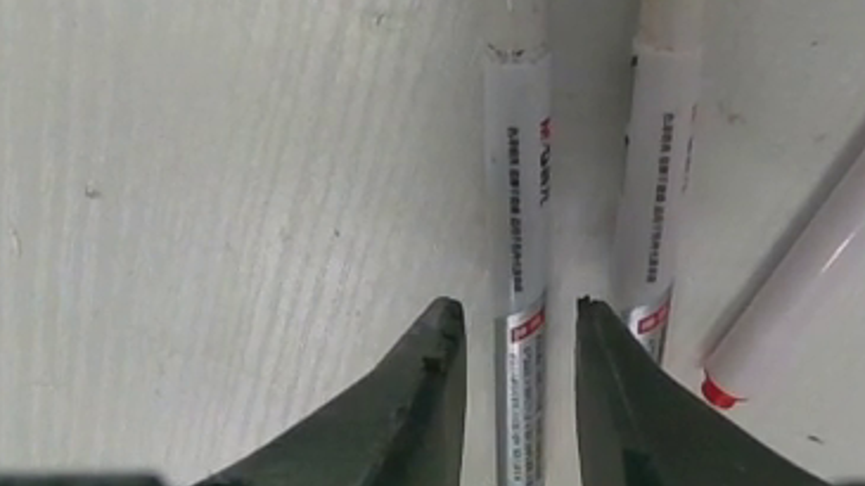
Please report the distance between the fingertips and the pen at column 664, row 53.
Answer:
Around 49 millimetres.
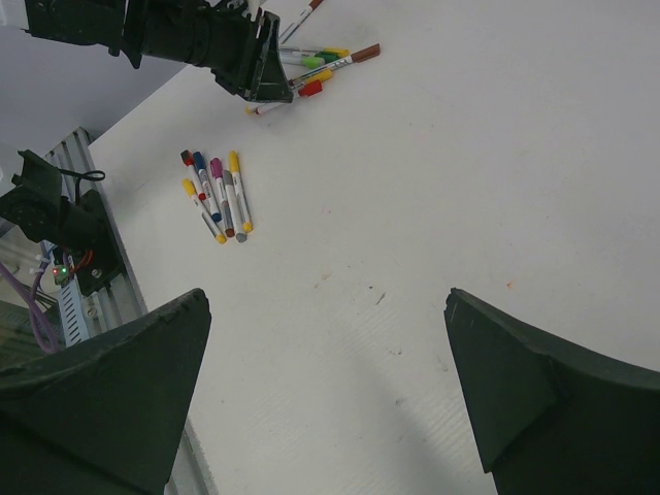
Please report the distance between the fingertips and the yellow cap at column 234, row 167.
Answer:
Around 440 millimetres.
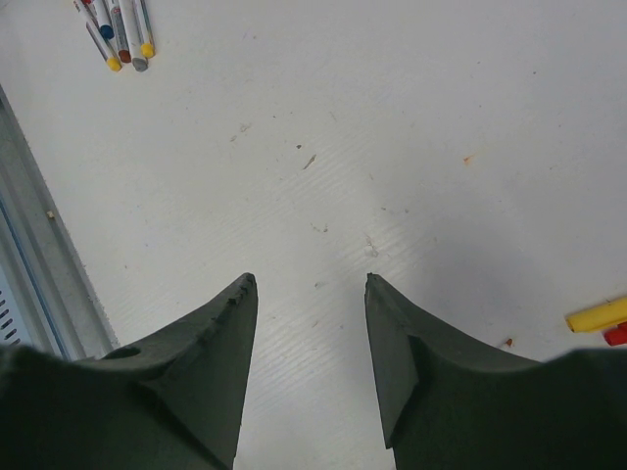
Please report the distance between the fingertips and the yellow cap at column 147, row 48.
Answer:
Around 317 millimetres.
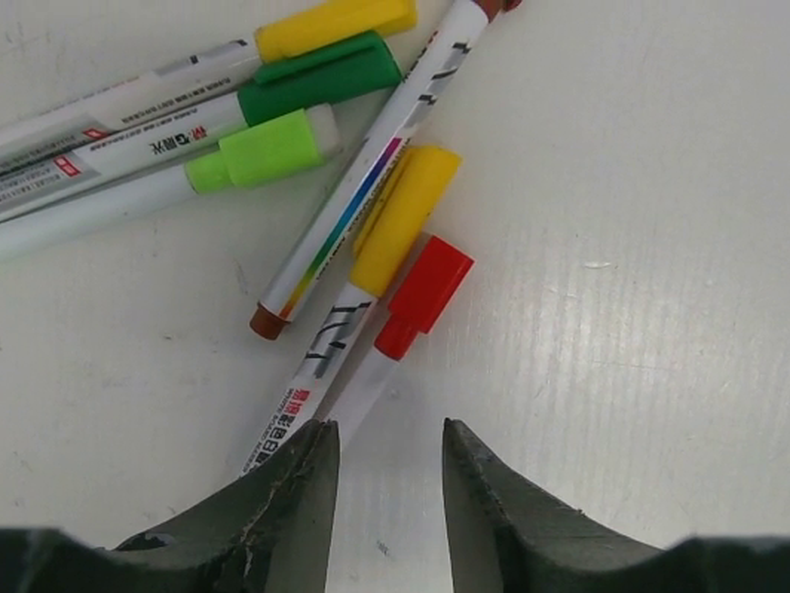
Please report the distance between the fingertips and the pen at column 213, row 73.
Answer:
Around 102 millimetres.
